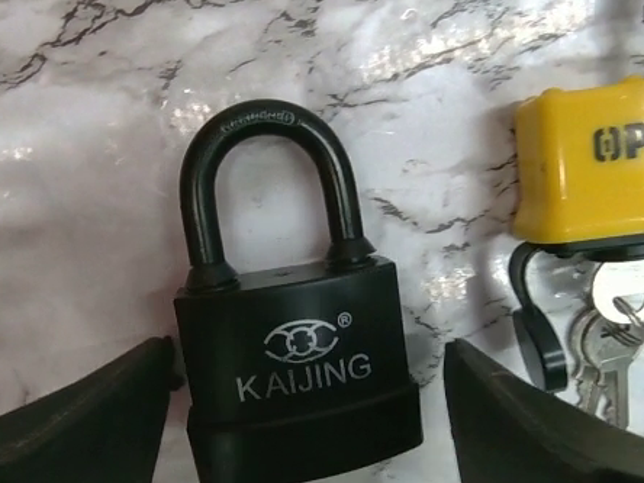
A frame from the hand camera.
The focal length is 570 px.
### Depth reading at the surface at [640, 28]?
1: 3.8 inches
2: 5.8 inches
3: 8.9 inches
2

### How far does the camera sit from the black padlock at [296, 369]?
1: 23.4 inches
2: 4.9 inches
3: 10.8 inches
4: 2.3 inches
2

### How far from the black padlock at [296, 369] is the yellow padlock at [627, 167]?
1: 3.4 inches
2: 2.1 inches
1

